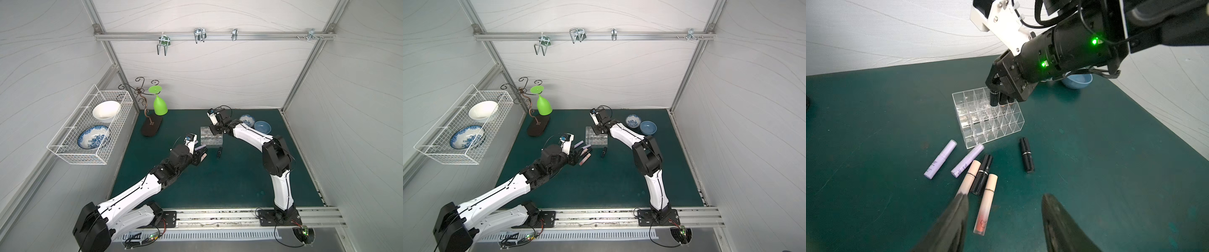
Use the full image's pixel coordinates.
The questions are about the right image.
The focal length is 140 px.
Prompt: Robot, how far up or down in your own frame do you need to shift to line up with the upright black lipstick at [994, 98]?
Response: up 0.3 centimetres

Prompt: How far does the upright black lipstick at [994, 98] sit to either side of the jaws?
Response: left 2.0 centimetres

Prompt: How far do I need to slide sideways to line up with the pink lipstick at [985, 203]?
A: left 3.4 centimetres
B: right 3.4 centimetres
Response: A

Prompt: How much does the wrist need to advance for the fingertips to be even with the upright black lipstick at [994, 98]?
A: 20.2 centimetres
B: 11.2 centimetres
Response: A

Prompt: How far ahead along the tool axis is the pink lipstick at [985, 203] from the TCP?
A: 10.0 centimetres
B: 5.0 centimetres
Response: A

